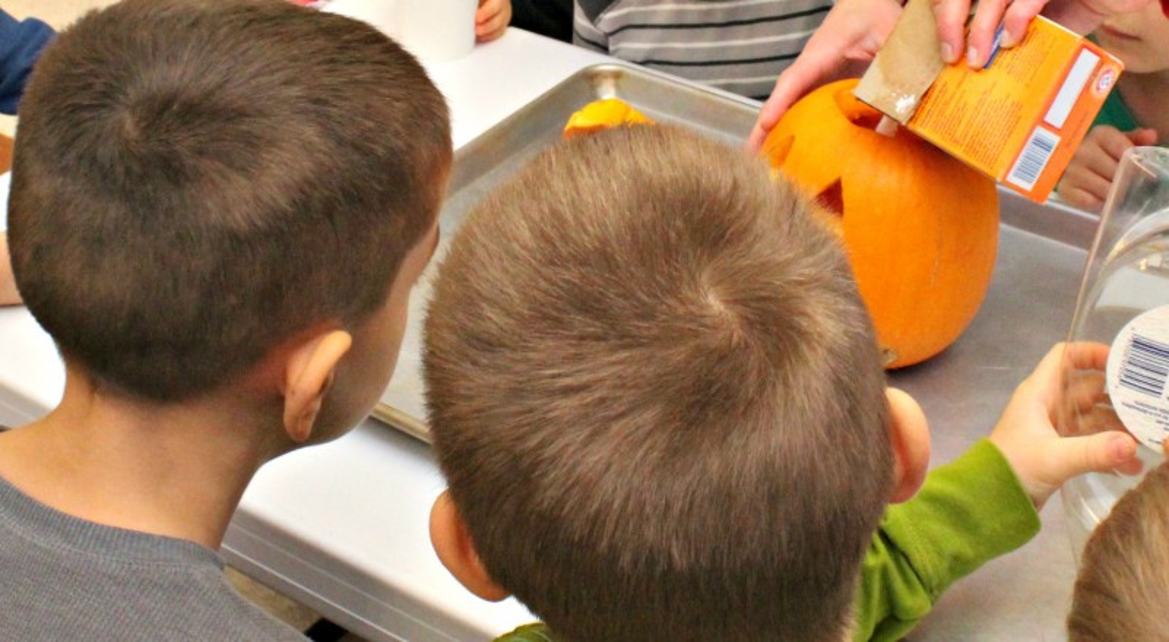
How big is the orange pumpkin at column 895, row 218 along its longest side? 0.19m.
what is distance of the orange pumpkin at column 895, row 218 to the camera 1.25m.
